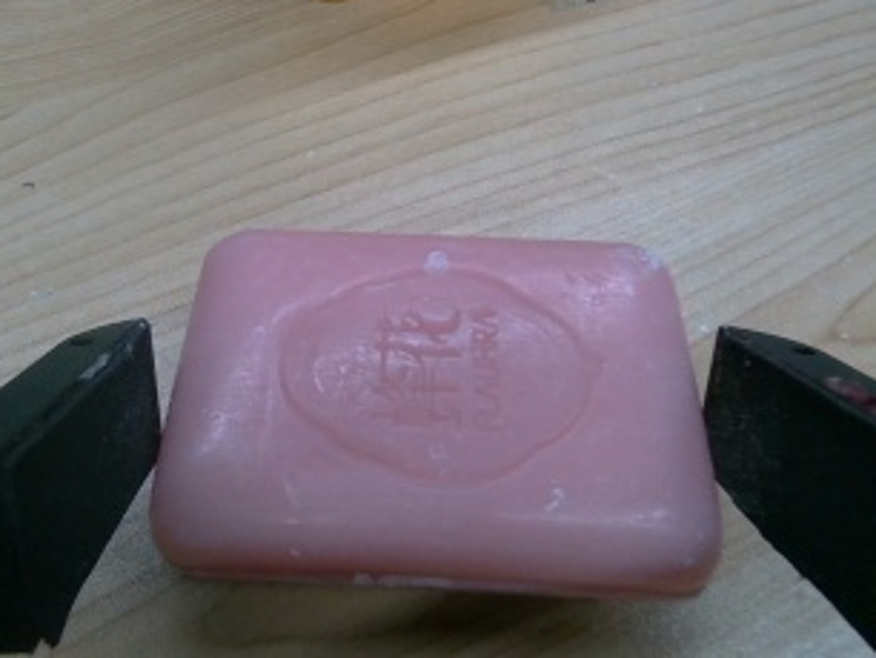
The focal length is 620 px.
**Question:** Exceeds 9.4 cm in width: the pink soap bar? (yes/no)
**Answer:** No

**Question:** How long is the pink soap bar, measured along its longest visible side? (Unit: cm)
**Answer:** About 6.8 cm

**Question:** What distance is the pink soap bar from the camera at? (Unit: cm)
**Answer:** About 7.9 cm

